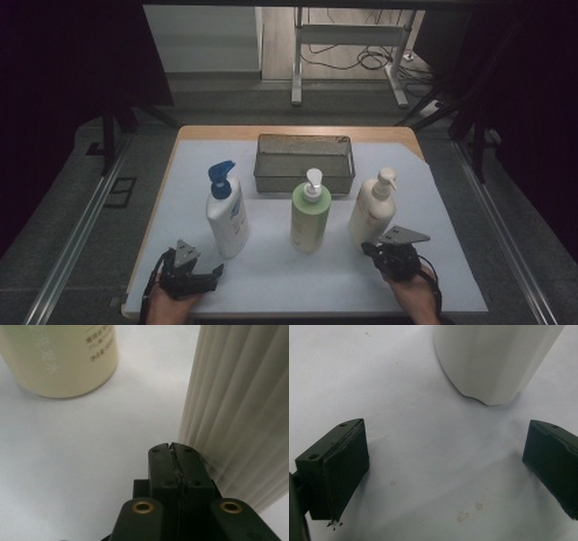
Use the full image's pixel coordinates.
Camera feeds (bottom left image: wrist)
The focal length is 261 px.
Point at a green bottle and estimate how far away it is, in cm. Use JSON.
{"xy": [61, 348], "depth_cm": 14.4}
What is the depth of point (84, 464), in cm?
15.6
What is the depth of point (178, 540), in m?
0.082
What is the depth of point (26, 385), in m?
0.173
